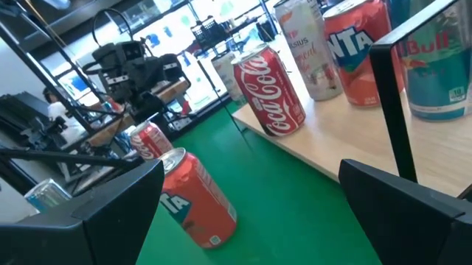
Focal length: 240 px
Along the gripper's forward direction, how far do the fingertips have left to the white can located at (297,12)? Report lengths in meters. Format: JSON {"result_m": 0.242}
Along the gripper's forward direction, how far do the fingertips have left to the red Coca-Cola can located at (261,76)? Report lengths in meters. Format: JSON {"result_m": 0.207}
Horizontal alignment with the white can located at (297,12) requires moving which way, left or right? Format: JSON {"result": "right"}
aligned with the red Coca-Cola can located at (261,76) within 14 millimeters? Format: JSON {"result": false}
